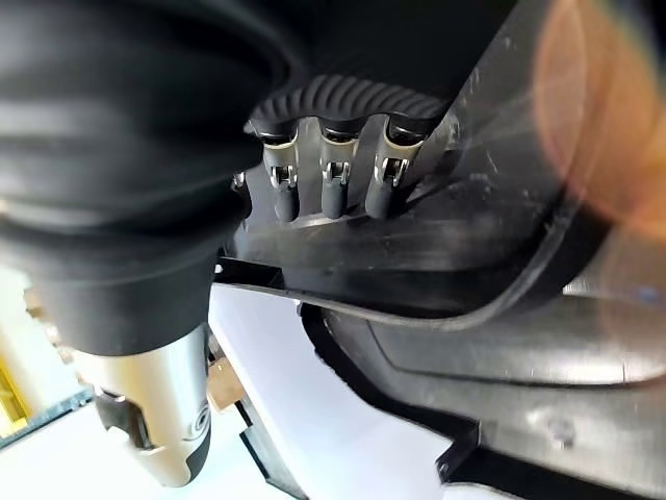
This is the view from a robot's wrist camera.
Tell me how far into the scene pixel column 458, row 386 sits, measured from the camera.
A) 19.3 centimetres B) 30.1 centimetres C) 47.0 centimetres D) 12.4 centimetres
A) 19.3 centimetres
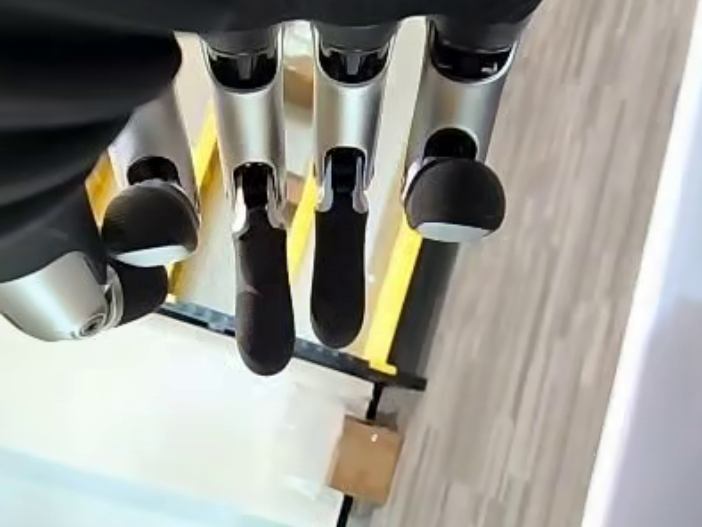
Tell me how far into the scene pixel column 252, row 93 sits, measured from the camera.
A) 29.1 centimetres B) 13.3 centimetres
B) 13.3 centimetres
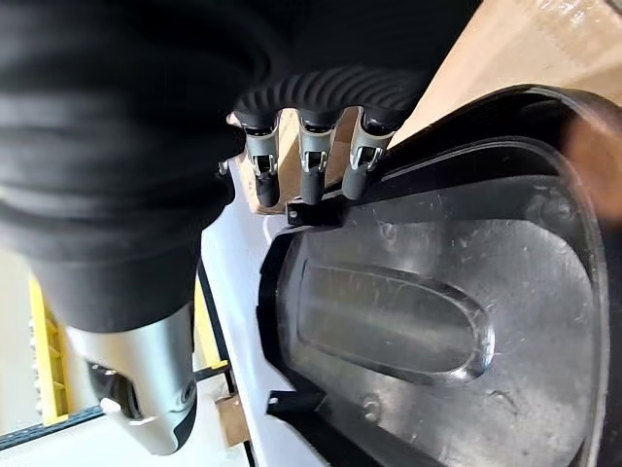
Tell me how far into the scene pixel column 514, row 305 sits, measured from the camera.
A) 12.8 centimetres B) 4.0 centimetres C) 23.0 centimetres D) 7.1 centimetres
A) 12.8 centimetres
